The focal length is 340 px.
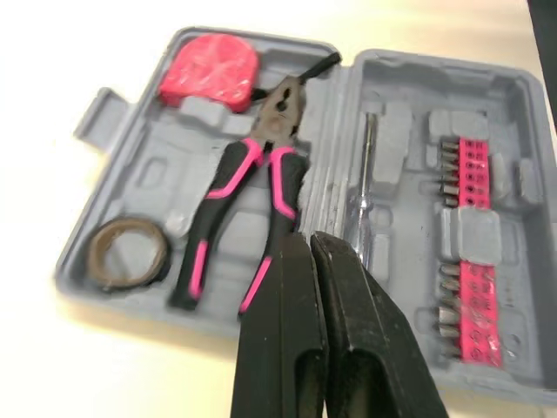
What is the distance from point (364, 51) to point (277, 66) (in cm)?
5.9

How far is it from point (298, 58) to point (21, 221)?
20.1cm

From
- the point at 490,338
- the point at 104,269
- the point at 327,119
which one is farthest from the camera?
the point at 327,119

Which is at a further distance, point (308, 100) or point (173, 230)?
point (308, 100)

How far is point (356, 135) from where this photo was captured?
7.90 inches

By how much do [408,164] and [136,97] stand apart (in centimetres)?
18.8

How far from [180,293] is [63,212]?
9.8 centimetres

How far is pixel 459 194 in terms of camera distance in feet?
0.605

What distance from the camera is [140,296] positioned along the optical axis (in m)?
0.165

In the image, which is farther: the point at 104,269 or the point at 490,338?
the point at 104,269

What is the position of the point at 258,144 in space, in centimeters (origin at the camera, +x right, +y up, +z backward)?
(-1.3, 3.8, -20.0)

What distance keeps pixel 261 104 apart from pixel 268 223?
86 mm

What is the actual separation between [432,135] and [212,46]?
0.501 feet

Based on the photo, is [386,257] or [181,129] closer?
[386,257]

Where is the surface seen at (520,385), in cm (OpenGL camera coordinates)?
(9.8, -7.3, -14.0)

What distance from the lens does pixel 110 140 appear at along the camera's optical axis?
0.199m

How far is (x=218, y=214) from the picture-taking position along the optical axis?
0.180 metres

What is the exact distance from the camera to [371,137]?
200mm

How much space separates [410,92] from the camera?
0.225 meters

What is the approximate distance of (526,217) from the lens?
185mm

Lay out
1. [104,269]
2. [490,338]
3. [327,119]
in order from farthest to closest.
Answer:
[327,119] > [104,269] > [490,338]

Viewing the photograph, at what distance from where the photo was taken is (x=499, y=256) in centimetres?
16.5

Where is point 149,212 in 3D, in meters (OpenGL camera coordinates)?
(-0.074, -0.002, -0.190)
